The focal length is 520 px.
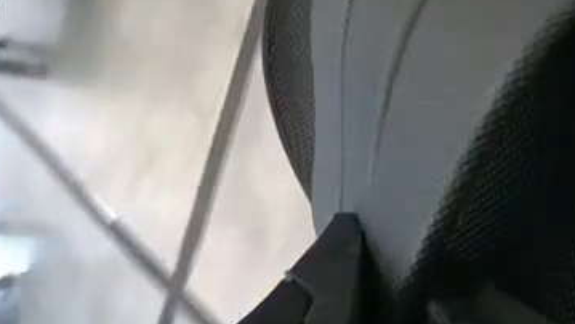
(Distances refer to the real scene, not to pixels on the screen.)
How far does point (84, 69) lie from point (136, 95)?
0.507 metres

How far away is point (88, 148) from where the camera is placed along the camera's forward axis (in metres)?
2.500

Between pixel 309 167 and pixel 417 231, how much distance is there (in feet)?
0.198

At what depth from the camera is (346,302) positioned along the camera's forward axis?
0.224 ft

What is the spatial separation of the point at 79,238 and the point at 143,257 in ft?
1.848

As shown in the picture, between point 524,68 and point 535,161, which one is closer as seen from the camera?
point 524,68

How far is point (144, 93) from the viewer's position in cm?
217.3

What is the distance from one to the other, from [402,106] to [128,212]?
2269 mm

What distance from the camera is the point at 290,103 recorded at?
0.476ft

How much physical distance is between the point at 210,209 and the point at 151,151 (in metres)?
0.446

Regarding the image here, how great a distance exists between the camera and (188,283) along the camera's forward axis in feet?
6.345

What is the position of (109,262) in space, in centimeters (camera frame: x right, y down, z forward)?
(-77.8, 43.9, 234.6)

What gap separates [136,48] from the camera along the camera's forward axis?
221.6 centimetres

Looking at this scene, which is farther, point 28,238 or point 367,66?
point 28,238

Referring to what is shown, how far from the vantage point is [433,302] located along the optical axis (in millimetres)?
68

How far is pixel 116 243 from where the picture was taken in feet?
7.564

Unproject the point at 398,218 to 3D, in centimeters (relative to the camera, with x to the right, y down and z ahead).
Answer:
(1.8, 0.9, 8.4)

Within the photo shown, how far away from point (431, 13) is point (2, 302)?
11.849ft

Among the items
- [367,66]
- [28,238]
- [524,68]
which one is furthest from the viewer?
[28,238]

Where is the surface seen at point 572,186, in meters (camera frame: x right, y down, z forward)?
(0.064, 0.006, 0.112)

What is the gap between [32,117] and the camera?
9.705 feet

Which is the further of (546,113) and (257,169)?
(257,169)

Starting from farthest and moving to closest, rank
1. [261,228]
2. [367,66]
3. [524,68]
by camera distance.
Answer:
[261,228]
[367,66]
[524,68]
